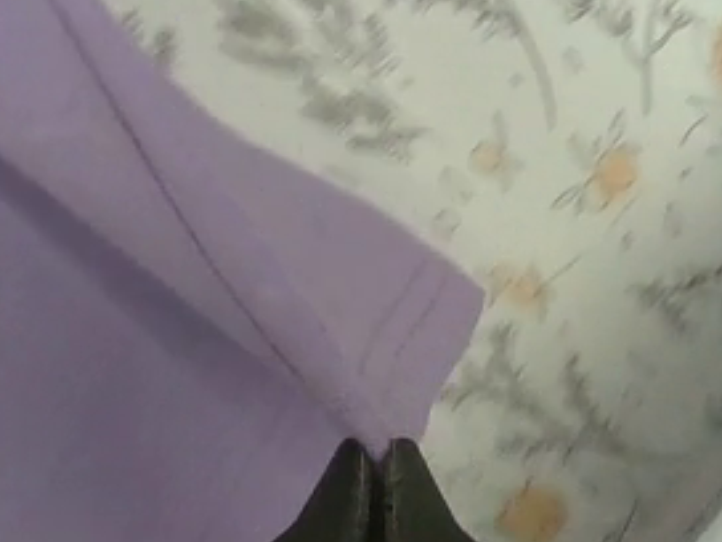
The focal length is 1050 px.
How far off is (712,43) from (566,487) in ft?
0.48

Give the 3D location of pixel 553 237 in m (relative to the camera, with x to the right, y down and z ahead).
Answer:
(0.058, -0.010, 0.312)

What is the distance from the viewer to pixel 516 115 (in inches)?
12.26

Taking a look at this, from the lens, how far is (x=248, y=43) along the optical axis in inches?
11.55

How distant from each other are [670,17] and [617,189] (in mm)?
58

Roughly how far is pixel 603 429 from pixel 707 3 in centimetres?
13.8

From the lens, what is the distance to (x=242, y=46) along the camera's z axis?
0.29m

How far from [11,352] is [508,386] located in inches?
5.45

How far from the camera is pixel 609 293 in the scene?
31.5cm

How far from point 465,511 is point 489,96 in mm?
121

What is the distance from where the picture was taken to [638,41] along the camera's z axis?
0.32 metres

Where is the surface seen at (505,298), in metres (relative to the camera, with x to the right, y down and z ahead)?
(0.043, 0.008, 0.307)

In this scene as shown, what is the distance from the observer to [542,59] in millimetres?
315

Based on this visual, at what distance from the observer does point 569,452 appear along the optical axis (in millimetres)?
308

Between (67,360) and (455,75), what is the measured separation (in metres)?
0.14

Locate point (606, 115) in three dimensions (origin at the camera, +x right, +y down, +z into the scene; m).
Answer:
(0.075, -0.047, 0.319)

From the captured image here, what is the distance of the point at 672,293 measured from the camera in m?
0.32

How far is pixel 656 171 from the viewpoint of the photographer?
1.055ft
